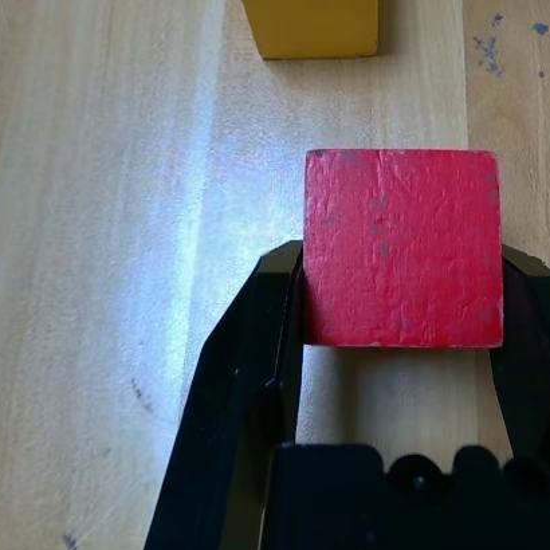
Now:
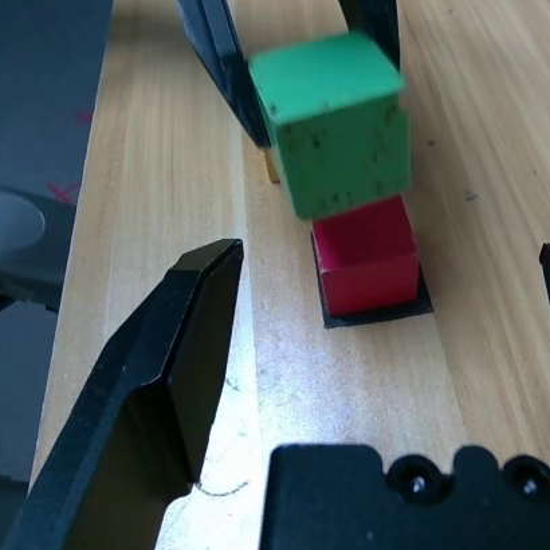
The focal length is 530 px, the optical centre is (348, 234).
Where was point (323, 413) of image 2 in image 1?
hidden
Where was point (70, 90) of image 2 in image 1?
out of view
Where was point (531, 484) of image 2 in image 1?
on the gripper
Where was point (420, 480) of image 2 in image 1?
on the gripper
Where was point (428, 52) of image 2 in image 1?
out of view
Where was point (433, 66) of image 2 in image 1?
out of view
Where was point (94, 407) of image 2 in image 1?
on the gripper
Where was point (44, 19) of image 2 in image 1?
out of view
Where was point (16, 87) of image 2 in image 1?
out of view
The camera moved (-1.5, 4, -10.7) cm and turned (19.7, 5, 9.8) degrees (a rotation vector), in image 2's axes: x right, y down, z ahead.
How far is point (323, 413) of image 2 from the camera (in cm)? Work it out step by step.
Same point in image 1: hidden, so can't triangulate
Depth by eye ≈ 21.2 cm
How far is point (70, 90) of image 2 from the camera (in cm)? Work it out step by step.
Same point in image 1: out of view, so can't triangulate
Depth by eye ≈ 153.9 cm
